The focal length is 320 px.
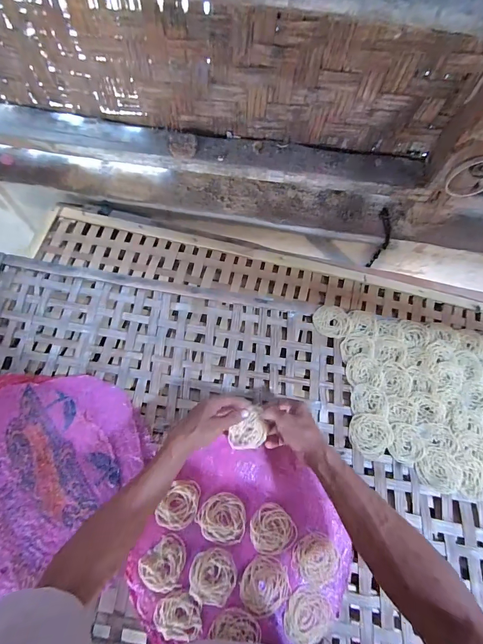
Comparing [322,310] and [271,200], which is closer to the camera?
[322,310]

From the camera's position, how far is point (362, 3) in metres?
0.415

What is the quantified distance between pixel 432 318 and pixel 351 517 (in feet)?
1.573

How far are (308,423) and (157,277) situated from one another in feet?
1.442

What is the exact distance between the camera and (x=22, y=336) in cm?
64.5

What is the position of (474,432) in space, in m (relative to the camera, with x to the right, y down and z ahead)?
(0.440, 0.208, 0.613)

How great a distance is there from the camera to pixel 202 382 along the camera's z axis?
64.1 cm

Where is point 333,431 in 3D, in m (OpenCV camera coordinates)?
(0.176, 0.209, 0.620)

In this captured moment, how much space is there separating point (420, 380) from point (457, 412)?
0.280 feet

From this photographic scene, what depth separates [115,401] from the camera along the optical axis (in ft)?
2.002

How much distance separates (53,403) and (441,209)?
0.911 m

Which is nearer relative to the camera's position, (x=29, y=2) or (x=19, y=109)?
(x=29, y=2)

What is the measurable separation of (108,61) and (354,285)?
64.3 cm

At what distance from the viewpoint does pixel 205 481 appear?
1.830 ft

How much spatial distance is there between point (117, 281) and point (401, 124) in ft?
2.171

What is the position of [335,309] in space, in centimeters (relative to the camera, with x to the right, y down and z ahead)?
(19.9, -2.7, 69.0)

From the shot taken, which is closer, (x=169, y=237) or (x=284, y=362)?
(x=284, y=362)

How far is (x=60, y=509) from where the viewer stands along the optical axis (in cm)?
54.1

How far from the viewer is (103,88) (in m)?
0.627

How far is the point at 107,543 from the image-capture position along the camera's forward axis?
1.292ft

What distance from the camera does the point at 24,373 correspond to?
2.029ft
